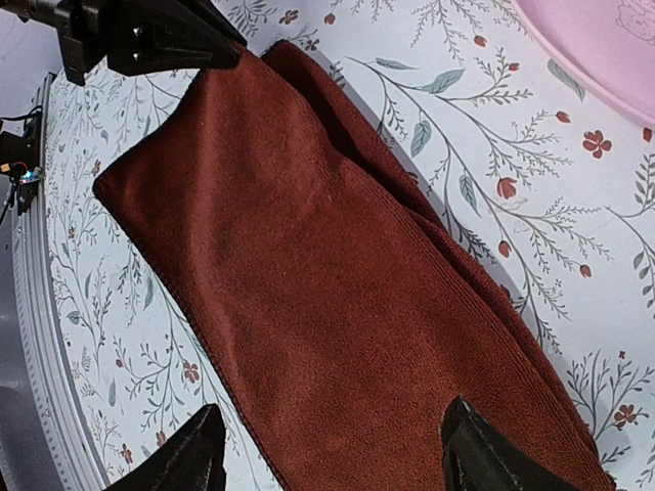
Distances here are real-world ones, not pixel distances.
Prompt: need distance point (285, 236) to point (197, 127)
Response: Approx. 4.4 in

Prompt: Estimate the distance between the camera and point (221, 155).
Response: Approx. 8.4 in

Prompt: From where this photo was taken, how far away is point (590, 82)?
Response: Approx. 4.8 in

Prompt: Range to point (419, 410)?
Response: Approx. 5.8 in

